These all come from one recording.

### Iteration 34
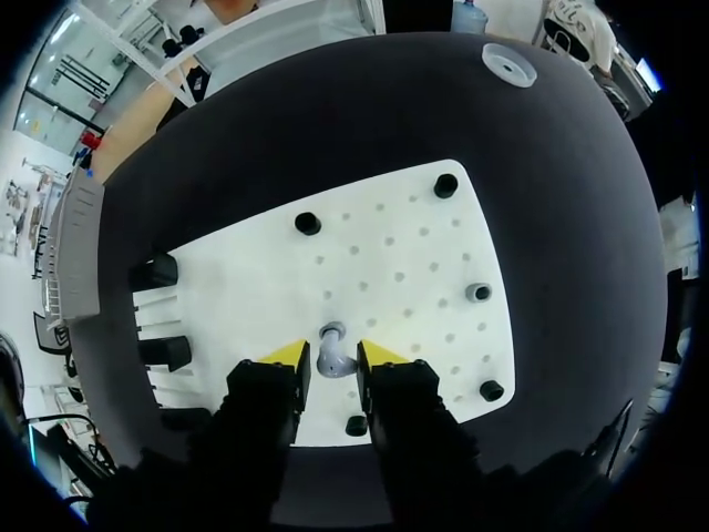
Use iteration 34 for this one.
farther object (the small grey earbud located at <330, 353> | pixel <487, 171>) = pixel <487, 171>
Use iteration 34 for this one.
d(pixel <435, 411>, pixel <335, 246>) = 10 cm

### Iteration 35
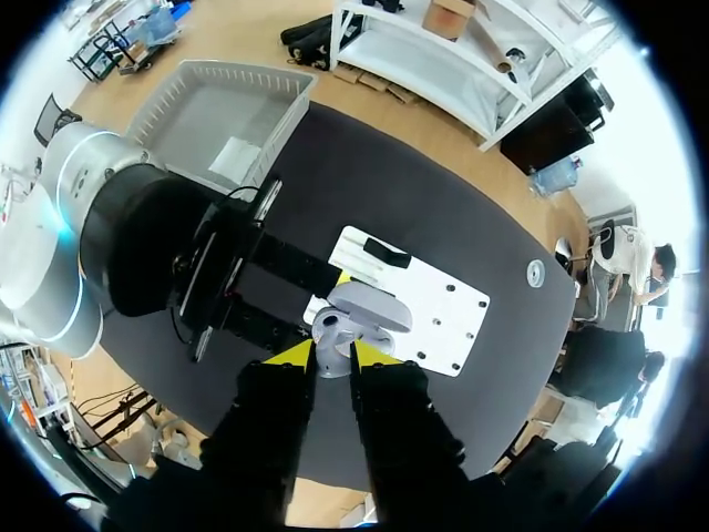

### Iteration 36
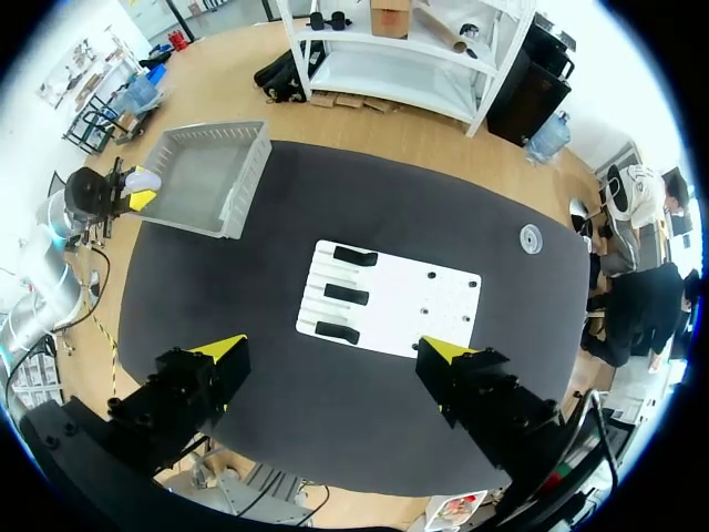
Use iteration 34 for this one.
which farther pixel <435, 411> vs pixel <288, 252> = pixel <288, 252>
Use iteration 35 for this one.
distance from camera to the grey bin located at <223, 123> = 36 cm
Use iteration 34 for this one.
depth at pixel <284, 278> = 14 cm
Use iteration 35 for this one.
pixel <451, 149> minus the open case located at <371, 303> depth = 110 cm
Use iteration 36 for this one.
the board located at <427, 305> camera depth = 36 cm
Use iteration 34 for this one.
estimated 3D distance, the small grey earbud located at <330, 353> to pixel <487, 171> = 14 cm
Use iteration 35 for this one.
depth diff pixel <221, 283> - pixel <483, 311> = -24 cm
